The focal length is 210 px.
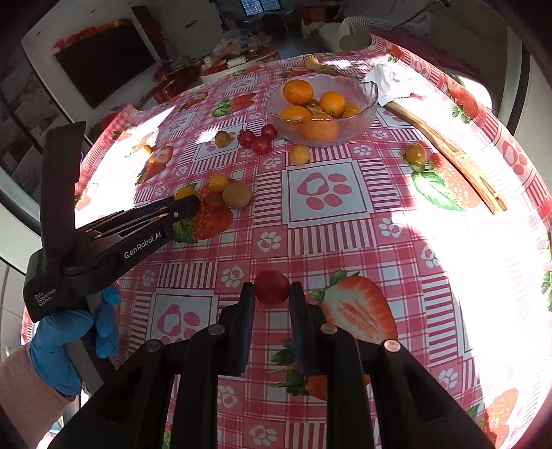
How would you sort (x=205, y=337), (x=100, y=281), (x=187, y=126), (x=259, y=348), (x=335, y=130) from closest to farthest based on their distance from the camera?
(x=205, y=337) → (x=100, y=281) → (x=259, y=348) → (x=335, y=130) → (x=187, y=126)

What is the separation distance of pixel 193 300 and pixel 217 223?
7.4 cm

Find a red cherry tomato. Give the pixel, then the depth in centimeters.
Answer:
[272, 287], 11.4 centimeters

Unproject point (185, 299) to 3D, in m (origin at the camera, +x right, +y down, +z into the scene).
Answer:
(-0.072, 0.054, 0.165)

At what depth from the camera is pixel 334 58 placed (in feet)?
1.187

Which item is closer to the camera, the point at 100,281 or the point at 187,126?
the point at 100,281

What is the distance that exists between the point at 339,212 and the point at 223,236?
4.02 inches

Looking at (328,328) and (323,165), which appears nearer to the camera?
(328,328)

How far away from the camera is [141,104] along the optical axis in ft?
6.721

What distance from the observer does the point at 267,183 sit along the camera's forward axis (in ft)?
0.664

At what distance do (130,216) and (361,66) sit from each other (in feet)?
1.625

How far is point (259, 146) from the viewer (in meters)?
0.218

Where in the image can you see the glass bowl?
(366, 114)

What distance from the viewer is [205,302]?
6.27 inches

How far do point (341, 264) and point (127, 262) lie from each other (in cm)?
14.0

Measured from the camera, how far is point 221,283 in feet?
0.536

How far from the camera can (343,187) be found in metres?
0.176

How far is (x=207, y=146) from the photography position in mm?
274

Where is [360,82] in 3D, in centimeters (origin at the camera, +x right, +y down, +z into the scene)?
(10.7, -18.2, 18.6)
